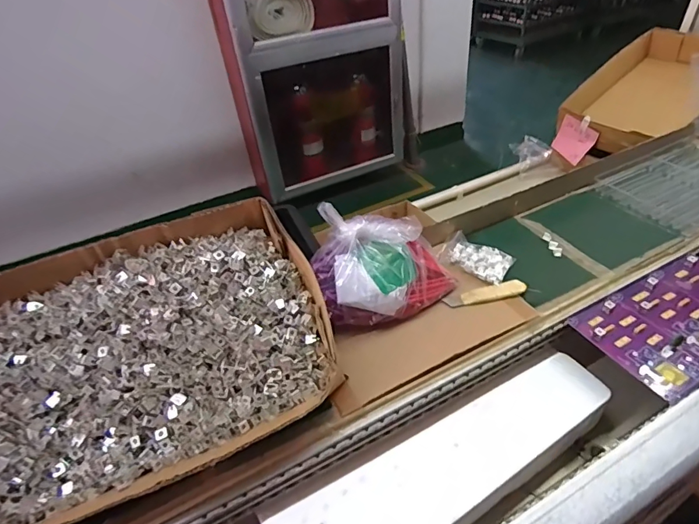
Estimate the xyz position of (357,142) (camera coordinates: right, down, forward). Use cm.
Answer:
(5.0, -62.4, 232.9)

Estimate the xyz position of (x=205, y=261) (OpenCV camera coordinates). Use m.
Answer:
(-0.168, -0.001, 0.537)

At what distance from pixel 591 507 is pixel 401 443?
0.20 m

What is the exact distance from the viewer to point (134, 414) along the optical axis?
1.544ft

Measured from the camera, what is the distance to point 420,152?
269.7 centimetres

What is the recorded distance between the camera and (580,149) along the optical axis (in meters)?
0.97

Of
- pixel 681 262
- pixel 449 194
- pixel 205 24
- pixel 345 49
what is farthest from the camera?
pixel 345 49

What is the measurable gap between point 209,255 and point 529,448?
431 millimetres

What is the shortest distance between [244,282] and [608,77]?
1019mm

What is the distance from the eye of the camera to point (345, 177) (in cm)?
242.0

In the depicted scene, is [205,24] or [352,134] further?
[352,134]

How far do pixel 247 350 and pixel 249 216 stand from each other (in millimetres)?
187

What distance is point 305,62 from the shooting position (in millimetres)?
2008

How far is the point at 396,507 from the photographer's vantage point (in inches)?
18.19

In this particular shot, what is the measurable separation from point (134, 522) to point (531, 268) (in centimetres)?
55.5

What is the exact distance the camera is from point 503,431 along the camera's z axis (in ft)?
1.65

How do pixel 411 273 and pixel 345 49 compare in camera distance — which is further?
pixel 345 49

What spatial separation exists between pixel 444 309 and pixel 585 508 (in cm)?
26.7

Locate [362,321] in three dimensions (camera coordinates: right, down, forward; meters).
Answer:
(0.018, 0.075, 0.558)

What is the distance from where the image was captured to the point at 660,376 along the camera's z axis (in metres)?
0.49

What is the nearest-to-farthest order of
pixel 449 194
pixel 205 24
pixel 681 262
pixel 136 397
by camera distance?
pixel 136 397
pixel 681 262
pixel 449 194
pixel 205 24

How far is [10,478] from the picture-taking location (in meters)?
0.44
